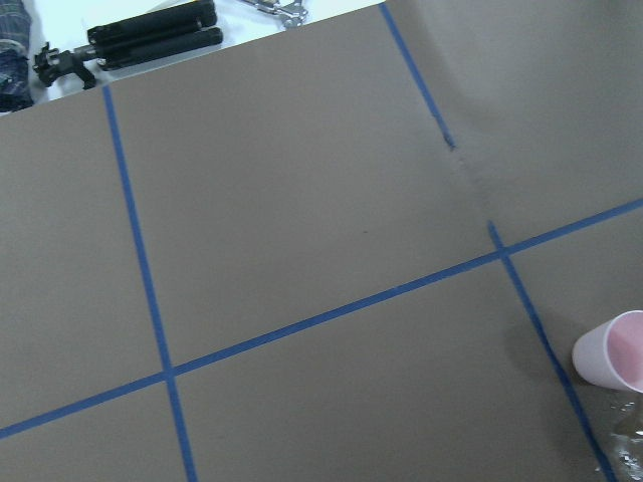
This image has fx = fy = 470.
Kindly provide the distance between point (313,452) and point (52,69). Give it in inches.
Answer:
26.0 inches
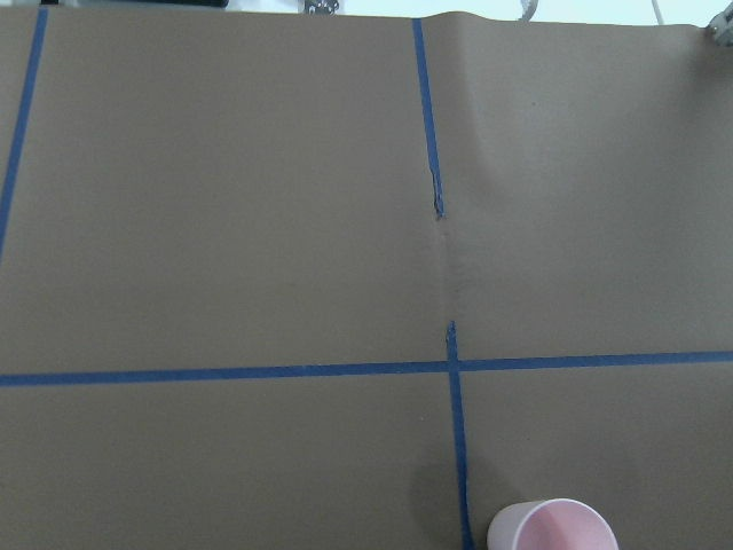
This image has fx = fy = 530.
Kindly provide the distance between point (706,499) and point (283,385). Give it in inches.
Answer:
15.1 inches
